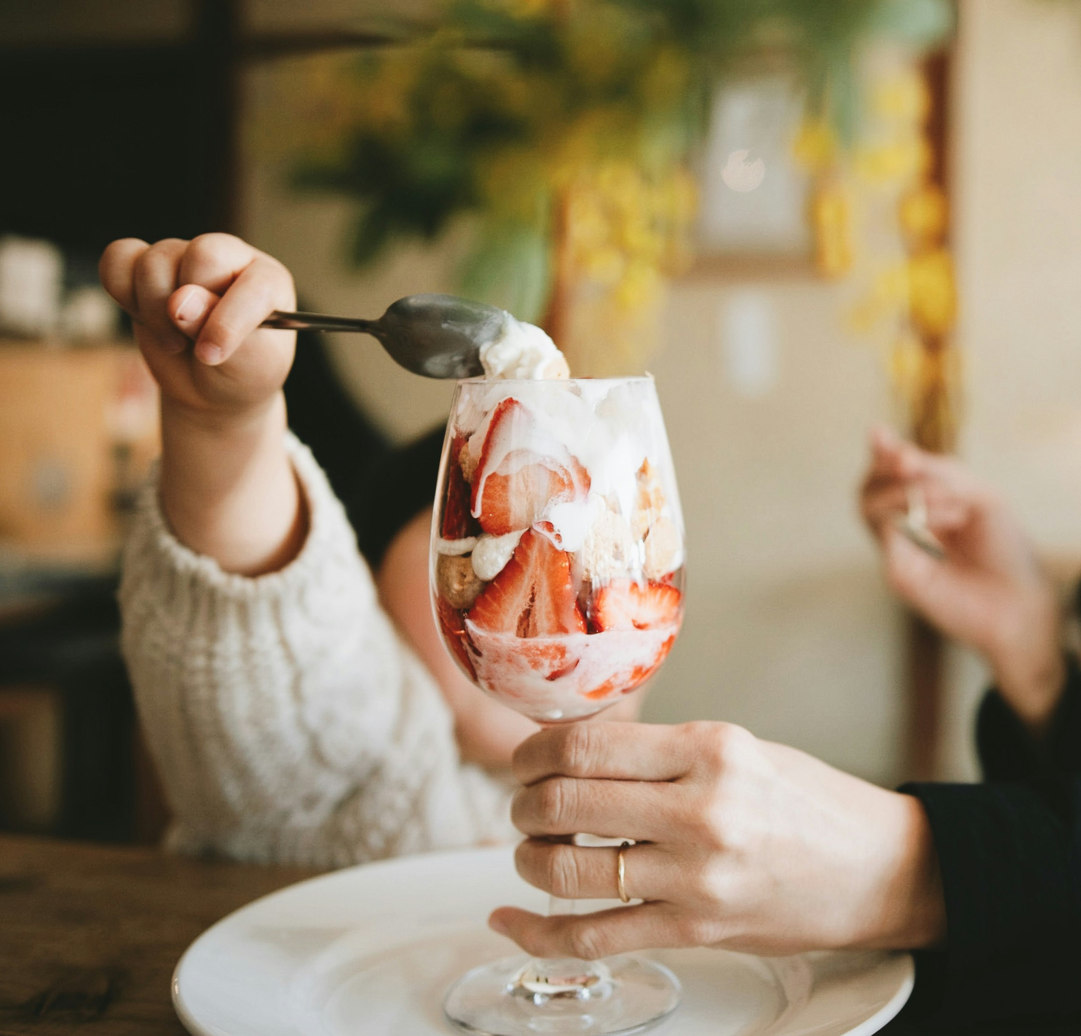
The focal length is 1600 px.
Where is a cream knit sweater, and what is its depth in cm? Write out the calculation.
Position in the image: (292, 704)
Opposite edges: (133, 529), (428, 847)
Apparent span = √((428 - 133)² + (847 - 529)²) = 434 px
Real span ≈ 17.6 cm
Distance from the camera = focal length × real span / apparent span = 1600 × 17.6 / 434 = 64.9 cm
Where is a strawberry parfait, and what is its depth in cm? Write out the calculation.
Position in the image: (558, 538)
Opposite edges: (538, 331), (564, 720)
Apparent span = √((564 - 538)² + (720 - 331)²) = 390 px
Real span ≈ 12.1 cm
Distance from the camera = focal length × real span / apparent span = 1600 × 12.1 / 390 = 49.6 cm
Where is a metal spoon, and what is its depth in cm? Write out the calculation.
Position in the image: (417, 331)
Opposite edges: (264, 320), (493, 337)
Apparent span = √((493 - 264)² + (337 - 320)²) = 230 px
Real span ≈ 7.5 cm
Distance from the camera = focal length × real span / apparent span = 1600 × 7.5 / 230 = 52.2 cm
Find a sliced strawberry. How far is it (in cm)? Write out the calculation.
Position in the image: (520, 474)
Opposite edges: (516, 399), (521, 528)
Apparent span = √((521 - 516)² + (528 - 399)²) = 129 px
Real span ≈ 3.9 cm
Distance from the camera = focal length × real span / apparent span = 1600 × 3.9 / 129 = 48.4 cm
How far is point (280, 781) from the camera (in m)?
0.671
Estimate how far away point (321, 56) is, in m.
1.579
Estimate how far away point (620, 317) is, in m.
1.532
